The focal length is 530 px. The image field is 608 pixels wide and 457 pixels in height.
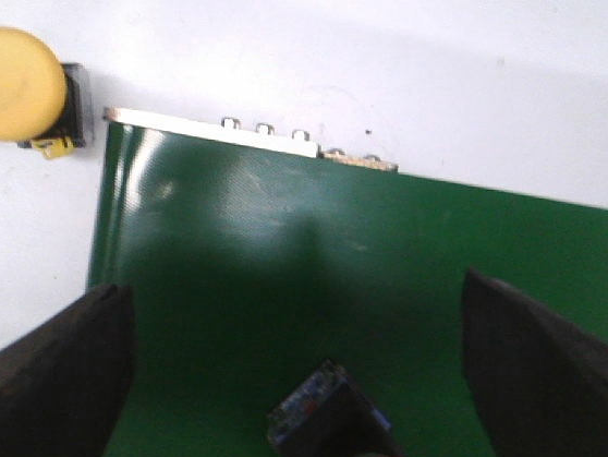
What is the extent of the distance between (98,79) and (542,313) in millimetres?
228

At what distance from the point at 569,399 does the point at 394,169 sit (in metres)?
0.144

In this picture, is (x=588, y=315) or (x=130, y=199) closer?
(x=130, y=199)

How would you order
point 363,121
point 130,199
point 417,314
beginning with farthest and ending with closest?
point 363,121 > point 417,314 > point 130,199

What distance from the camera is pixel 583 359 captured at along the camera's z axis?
0.079 meters

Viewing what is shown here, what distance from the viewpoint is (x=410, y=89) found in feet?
0.926

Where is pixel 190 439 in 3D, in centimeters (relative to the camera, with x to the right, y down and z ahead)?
(-4.3, 7.9, 20.7)

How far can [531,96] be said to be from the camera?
29.6cm

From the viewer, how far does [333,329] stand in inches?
8.44

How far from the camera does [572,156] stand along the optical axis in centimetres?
30.3

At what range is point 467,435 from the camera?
0.751ft

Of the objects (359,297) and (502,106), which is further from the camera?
(502,106)

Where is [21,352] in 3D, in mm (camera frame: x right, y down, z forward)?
(-42, 18, 80)

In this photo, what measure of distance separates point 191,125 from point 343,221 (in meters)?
0.069

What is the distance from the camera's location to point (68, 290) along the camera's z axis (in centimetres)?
25.9

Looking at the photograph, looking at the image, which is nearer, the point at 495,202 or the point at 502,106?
the point at 495,202

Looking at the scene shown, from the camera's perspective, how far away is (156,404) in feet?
0.669

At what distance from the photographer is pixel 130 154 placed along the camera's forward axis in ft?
0.634

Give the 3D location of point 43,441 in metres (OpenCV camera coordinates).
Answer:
(-0.036, 0.030, 0.077)

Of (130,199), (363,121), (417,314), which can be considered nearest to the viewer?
(130,199)

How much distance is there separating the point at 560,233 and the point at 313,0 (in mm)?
162

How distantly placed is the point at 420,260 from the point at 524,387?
0.416 ft

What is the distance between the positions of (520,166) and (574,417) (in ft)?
0.791
